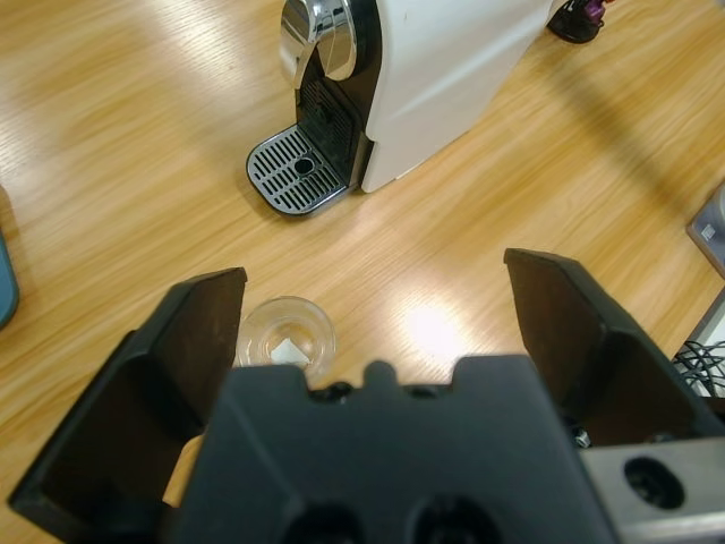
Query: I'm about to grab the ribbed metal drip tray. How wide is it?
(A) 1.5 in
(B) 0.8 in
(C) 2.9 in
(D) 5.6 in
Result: C
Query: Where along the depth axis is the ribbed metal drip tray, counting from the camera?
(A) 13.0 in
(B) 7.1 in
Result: A
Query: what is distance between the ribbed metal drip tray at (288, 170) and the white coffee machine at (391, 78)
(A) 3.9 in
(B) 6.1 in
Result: B
